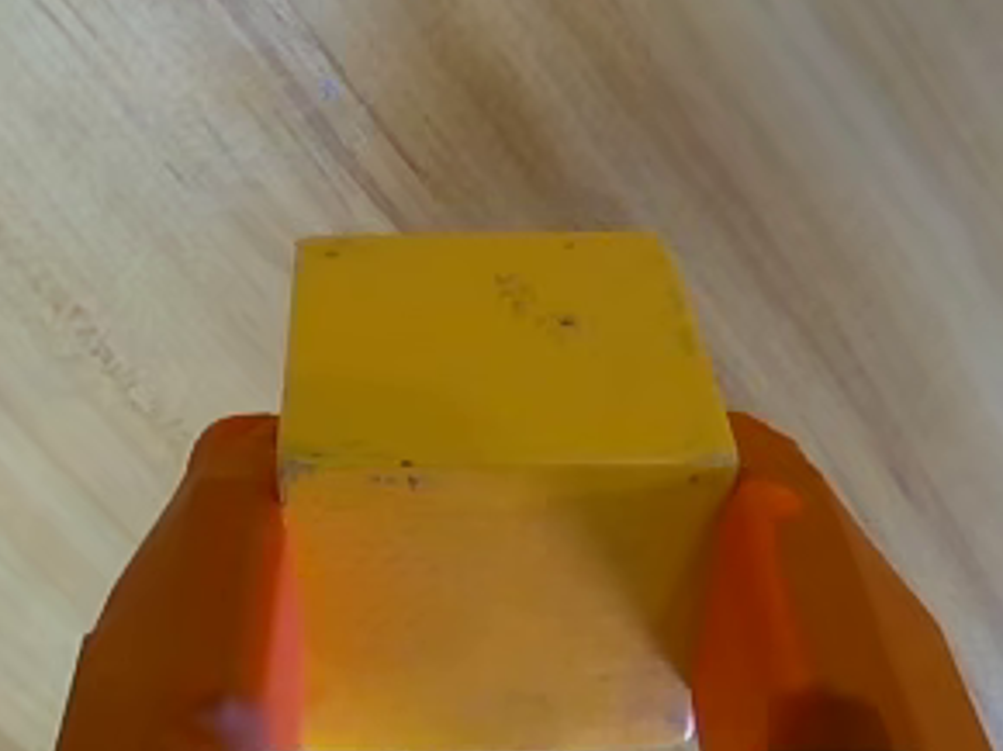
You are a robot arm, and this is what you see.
the yellow cube at (510, 451) real width (meters) = 0.040
the yellow cube at (510, 451) distance to camera (meters) = 0.120
